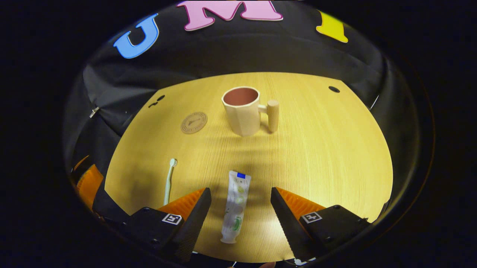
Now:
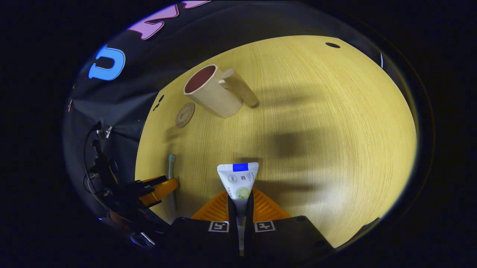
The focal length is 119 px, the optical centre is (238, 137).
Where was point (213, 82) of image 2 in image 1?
[255, 104]
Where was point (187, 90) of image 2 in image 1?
[227, 102]
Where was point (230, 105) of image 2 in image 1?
[254, 126]
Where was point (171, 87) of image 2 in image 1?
[176, 91]
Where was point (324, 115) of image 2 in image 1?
[320, 147]
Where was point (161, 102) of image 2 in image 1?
[160, 101]
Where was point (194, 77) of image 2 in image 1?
[232, 92]
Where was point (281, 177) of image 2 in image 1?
[291, 187]
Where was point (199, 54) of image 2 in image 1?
[217, 68]
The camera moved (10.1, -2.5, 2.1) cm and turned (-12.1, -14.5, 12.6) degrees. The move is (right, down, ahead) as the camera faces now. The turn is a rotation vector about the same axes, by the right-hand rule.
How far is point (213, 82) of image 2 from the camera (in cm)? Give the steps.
In image 1: (255, 104)
Lens distortion: too large to triangulate
Estimated depth ≈ 16.4 cm
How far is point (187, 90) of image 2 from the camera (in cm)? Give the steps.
In image 1: (227, 102)
Lens distortion: too large to triangulate
Estimated depth ≈ 19.3 cm
